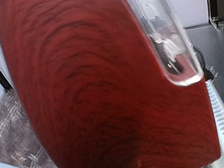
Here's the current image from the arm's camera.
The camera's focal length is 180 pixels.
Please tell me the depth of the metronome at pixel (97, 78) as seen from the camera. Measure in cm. Around 6.9 centimeters
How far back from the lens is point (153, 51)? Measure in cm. Around 6.7 centimeters
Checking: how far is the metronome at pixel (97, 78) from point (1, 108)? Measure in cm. Around 77.4 centimeters
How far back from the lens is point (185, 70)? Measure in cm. Around 7.5 centimeters
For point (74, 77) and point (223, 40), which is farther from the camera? Point (223, 40)
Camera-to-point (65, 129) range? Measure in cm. Around 8.0 centimeters
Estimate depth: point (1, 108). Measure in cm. Around 67.3 centimeters
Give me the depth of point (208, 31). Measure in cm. Around 58.6 centimeters
